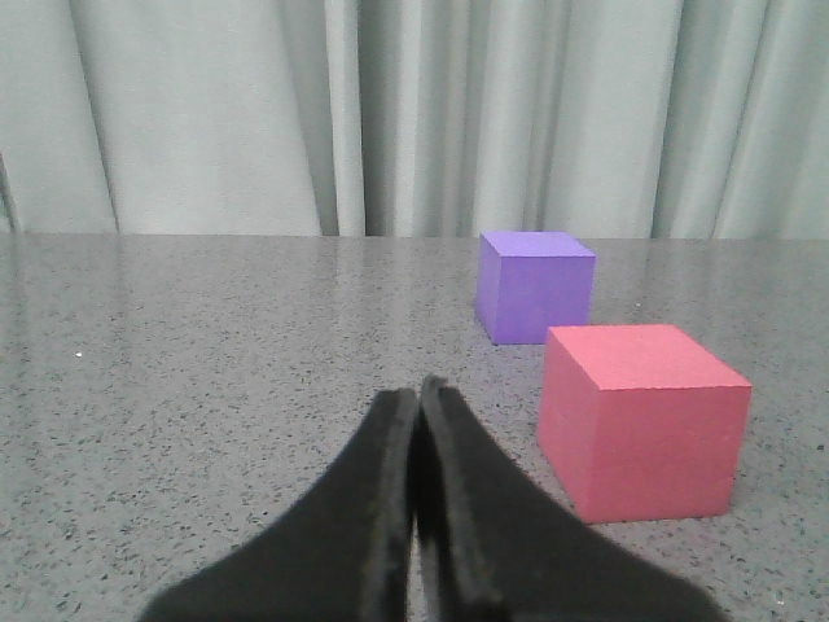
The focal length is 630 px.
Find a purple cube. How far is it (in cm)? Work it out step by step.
Position in the image: (534, 272)
Edge pixels: (477, 286), (591, 289)
Size in pixels = √((591 − 477)² + (289 − 286)²) = 114 px
True size ≈ 7.8 cm
Distance = focal length × true size ÷ size in pixels = 630 × 7.8 ÷ 114 = 43.1 cm
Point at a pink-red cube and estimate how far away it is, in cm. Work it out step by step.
Position in the image: (643, 414)
Edge pixels: (539, 423), (744, 423)
Size in pixels = 744 − 539 = 205 px
True size ≈ 8.4 cm
Distance = focal length × true size ÷ size in pixels = 630 × 8.4 ÷ 205 = 25.8 cm
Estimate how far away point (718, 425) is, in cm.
24.1
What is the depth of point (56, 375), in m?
0.350
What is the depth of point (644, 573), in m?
0.062
